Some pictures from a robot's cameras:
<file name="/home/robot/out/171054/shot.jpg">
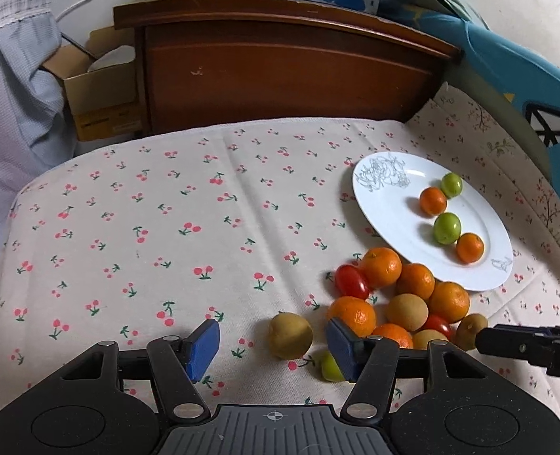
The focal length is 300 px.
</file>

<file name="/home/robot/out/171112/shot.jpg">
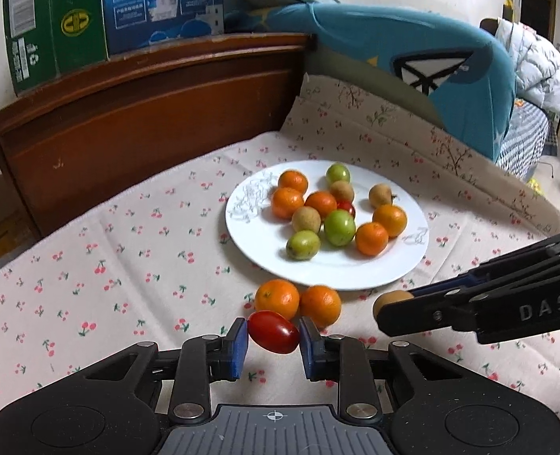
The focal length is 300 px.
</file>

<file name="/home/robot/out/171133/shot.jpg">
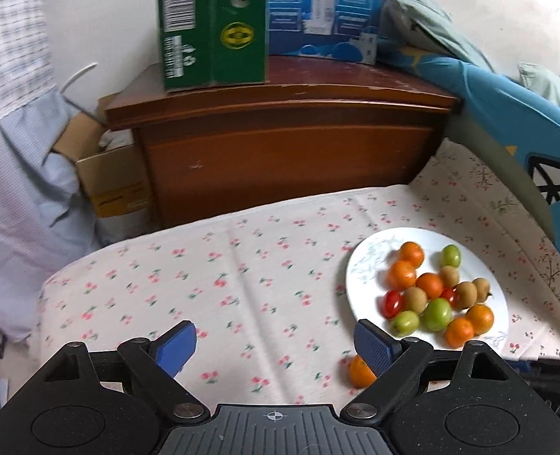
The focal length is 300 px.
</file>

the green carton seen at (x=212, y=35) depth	0.254 m
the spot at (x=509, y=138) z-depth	0.300 m
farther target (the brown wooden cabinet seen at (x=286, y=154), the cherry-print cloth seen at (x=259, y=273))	the brown wooden cabinet
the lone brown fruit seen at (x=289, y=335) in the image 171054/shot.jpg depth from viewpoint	0.163 m
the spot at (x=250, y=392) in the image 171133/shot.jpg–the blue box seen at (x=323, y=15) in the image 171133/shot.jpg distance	0.605 m
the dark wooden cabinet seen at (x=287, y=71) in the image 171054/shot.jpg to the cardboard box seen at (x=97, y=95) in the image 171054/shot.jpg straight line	0.309 m
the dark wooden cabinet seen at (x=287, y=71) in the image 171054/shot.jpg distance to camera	0.348 m
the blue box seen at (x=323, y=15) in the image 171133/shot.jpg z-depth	0.456 m
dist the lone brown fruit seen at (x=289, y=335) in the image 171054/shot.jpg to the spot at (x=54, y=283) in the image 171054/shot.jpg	0.181 m
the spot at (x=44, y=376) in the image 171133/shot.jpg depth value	0.059 m
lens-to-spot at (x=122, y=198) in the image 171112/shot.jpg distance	0.323 m
